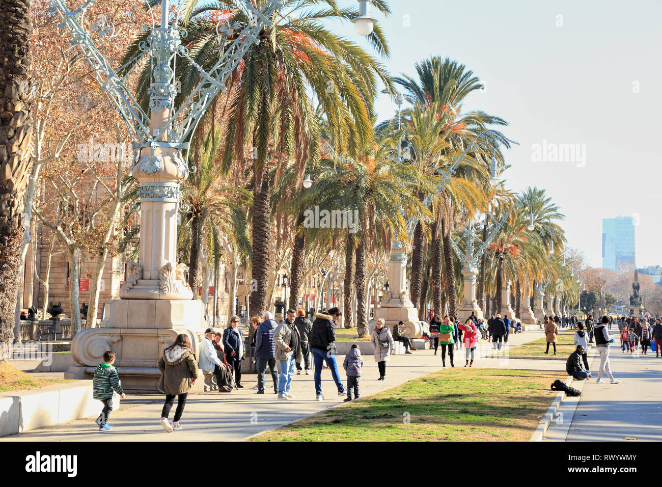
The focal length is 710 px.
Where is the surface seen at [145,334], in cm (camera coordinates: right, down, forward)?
(-342, 167, 1316)

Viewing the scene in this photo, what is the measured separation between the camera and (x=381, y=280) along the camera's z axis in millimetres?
73062

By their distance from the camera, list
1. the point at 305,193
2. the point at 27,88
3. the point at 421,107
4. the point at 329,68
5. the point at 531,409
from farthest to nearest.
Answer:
the point at 421,107 → the point at 305,193 → the point at 329,68 → the point at 531,409 → the point at 27,88

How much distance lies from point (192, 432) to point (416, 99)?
29641 mm

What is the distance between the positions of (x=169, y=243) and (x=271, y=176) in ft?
53.8

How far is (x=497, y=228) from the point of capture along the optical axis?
4628 cm

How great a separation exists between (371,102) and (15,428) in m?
12.7

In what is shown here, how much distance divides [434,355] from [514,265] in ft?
109

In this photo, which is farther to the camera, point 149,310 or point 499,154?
point 499,154

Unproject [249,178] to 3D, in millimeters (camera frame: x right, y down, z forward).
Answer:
(-3982, -3164, 34812)

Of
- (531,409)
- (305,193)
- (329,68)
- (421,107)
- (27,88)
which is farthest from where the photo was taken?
(421,107)

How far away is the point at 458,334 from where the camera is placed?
31.9 metres

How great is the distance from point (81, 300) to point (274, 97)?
48.0 meters

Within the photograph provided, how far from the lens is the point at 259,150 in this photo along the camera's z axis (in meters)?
17.8

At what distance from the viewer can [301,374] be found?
18.8 meters

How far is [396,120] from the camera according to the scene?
3678cm

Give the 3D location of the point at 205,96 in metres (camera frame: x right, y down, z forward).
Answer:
(-2.58, -3.01, 14.66)

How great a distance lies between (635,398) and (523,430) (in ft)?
21.7

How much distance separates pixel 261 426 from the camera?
9711 millimetres

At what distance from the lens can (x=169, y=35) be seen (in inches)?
556

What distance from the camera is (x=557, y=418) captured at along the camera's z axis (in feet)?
38.6

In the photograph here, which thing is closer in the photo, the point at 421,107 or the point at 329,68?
the point at 329,68

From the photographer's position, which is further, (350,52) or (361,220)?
(361,220)
